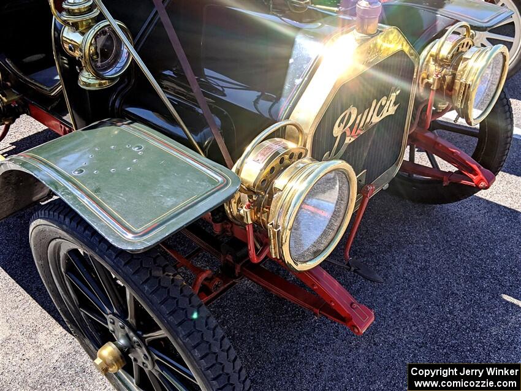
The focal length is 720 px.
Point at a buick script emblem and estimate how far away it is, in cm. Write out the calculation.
Location: (360, 122)
Edges: (322, 159), (399, 90)
Span in pixels = √((399 - 322)² + (159 - 90)²) = 103 px
Physical span ≈ 24.3 cm
Depth = focal length × physical span / span in pixels = 720 × 24.3 / 103 = 169.9 cm
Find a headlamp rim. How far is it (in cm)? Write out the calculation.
Location: (295, 201)
Edges: (284, 261), (328, 161)
Span in pixels = √((328 - 284)² + (261 - 161)²) = 109 px
Physical span ≈ 21.0 cm
Depth = focal length × physical span / span in pixels = 720 × 21.0 / 109 = 138.7 cm
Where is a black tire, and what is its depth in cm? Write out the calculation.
Location: (482, 155)
Edges: (414, 201), (513, 122)
Span in pixels = √((513 - 414)² + (201 - 122)²) = 127 px
Physical span ≈ 38.9 cm
Depth = focal length × physical span / span in pixels = 720 × 38.9 / 127 = 220.5 cm
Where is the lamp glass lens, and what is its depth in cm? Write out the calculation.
Location: (320, 216)
Edges: (296, 261), (342, 172)
Span in pixels = √((342 - 296)² + (261 - 172)²) = 100 px
Physical span ≈ 20.7 cm
Depth = focal length × physical span / span in pixels = 720 × 20.7 / 100 = 149.0 cm
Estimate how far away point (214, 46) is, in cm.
176.0
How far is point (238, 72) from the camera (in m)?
1.719
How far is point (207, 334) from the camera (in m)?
1.451
